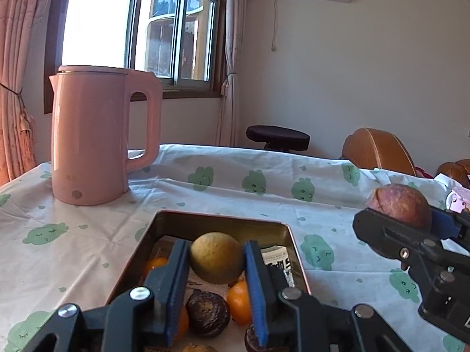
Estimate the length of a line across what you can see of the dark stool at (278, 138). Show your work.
Real size ≈ 57.2 cm
Opposite edges: (246, 134), (309, 142)
Apparent size = √((309 − 246)² + (142 − 134)²) = 64 px
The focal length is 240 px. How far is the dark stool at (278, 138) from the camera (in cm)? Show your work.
Depth = focal length × real size ÷ apparent size = 240 × 57.2 ÷ 64 = 214.5 cm
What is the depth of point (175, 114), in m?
1.762
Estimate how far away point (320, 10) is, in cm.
189.1
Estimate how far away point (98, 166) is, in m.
0.341
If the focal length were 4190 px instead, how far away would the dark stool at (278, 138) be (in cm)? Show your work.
Depth = focal length × real size ÷ apparent size = 4190 × 57.2 ÷ 64 = 3744.8 cm
